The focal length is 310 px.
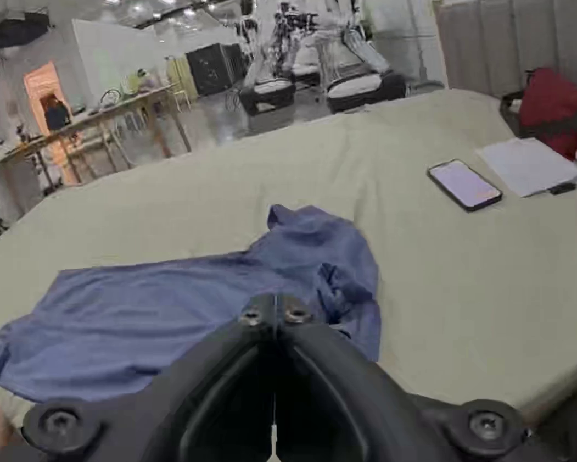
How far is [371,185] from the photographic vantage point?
0.609m

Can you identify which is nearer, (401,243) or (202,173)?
(401,243)

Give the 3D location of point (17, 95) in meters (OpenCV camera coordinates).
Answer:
(-6.797, -2.940, 5.222)

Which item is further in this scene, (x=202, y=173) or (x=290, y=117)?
(x=290, y=117)

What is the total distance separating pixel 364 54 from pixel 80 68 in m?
6.461

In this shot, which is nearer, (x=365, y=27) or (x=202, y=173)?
(x=202, y=173)

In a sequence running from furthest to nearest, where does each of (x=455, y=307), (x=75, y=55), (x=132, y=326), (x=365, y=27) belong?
1. (x=75, y=55)
2. (x=365, y=27)
3. (x=132, y=326)
4. (x=455, y=307)

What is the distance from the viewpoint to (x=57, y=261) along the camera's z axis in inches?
25.79

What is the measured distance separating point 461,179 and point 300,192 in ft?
1.089

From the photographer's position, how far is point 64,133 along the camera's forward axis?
177.3 cm

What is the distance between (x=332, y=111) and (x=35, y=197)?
3030 millimetres

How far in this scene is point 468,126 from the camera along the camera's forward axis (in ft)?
2.307

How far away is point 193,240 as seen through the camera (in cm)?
60.1

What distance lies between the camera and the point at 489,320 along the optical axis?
0.962ft

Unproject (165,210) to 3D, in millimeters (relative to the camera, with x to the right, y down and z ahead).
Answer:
(-318, -44, 767)

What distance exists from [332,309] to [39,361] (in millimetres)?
449

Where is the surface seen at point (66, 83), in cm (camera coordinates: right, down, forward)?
(-518.7, -314.2, 539.5)

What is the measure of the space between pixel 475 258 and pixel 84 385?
536 millimetres

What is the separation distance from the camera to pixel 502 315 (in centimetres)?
29.1

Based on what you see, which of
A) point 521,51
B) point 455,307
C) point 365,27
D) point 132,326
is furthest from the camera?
point 365,27

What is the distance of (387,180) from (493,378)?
0.445 meters

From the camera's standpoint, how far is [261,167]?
85.9 cm

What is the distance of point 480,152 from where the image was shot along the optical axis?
22.63 inches
